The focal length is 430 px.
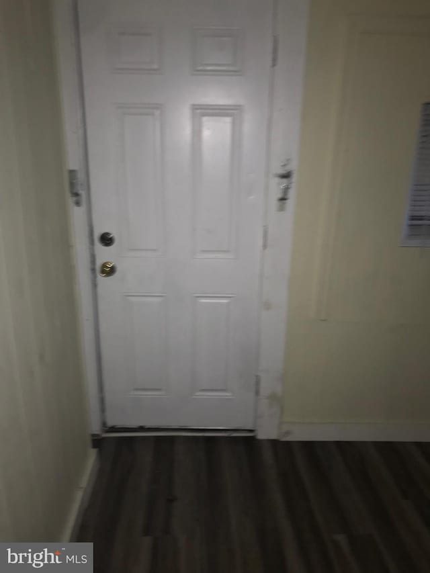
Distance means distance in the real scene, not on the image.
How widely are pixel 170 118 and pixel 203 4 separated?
449mm

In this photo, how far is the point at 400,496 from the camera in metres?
1.90

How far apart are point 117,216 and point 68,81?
57 centimetres

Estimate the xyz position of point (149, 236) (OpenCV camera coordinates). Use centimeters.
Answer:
(-30, -23, 196)

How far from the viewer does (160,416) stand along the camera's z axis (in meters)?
2.24

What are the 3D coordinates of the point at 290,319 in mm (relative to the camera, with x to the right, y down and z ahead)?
(366, 159, 2061)

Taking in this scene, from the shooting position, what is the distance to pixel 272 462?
210 centimetres

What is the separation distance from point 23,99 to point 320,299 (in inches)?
57.1

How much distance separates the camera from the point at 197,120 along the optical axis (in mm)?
1824

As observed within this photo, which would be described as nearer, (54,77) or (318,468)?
(54,77)

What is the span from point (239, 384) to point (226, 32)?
161 centimetres

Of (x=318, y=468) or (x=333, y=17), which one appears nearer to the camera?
(x=333, y=17)

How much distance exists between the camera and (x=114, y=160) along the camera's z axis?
6.08ft

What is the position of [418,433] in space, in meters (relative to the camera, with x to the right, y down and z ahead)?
(1.07, 0.78, 2.24)

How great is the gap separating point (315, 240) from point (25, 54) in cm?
133

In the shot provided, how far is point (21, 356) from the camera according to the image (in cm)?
129

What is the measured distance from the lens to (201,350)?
2.14 meters

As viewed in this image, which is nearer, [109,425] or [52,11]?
[52,11]

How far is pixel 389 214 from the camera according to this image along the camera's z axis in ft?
6.24

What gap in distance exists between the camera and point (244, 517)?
5.87 feet

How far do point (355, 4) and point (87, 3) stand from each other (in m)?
1.05
